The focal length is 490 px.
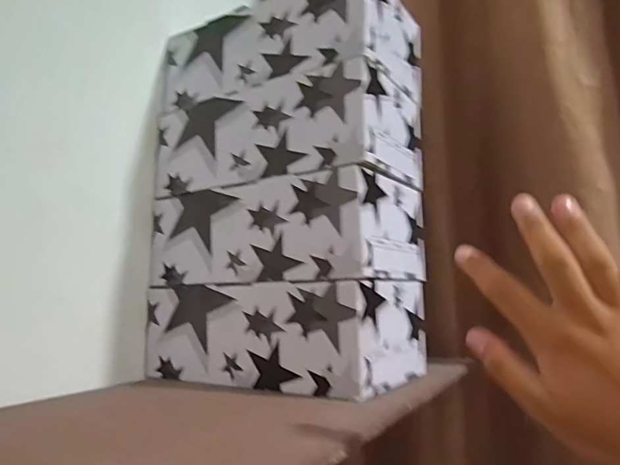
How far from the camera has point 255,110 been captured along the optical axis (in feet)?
1.622

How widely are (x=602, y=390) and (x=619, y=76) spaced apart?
0.428 metres

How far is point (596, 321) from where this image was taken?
259 mm

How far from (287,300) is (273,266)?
3.7cm

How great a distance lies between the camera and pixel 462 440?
615 mm

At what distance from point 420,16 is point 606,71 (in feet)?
0.794

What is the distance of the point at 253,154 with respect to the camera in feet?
1.620

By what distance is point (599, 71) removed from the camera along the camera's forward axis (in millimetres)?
533

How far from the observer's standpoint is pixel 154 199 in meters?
0.569

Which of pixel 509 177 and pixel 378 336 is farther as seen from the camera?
pixel 509 177

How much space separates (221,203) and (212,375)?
0.176 m

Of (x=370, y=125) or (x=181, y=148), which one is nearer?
(x=370, y=125)

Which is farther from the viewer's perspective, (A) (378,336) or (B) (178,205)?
(B) (178,205)

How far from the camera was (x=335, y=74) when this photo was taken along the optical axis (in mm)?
457

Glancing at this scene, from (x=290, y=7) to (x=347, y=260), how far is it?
0.270 metres

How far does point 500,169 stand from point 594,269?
1.222ft

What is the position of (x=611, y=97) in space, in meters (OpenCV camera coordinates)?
(0.329, -0.148, 0.534)

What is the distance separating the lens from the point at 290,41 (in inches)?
19.45

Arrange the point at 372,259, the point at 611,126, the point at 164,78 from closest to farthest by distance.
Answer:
the point at 372,259
the point at 611,126
the point at 164,78

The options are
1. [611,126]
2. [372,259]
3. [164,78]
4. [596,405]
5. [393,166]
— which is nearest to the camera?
[596,405]

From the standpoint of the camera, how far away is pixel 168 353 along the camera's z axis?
0.535 meters

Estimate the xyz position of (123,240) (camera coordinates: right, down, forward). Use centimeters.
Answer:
(-20.5, 0.8, 53.6)

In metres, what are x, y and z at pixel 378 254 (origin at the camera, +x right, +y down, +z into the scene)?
(0.062, 0.020, 0.442)
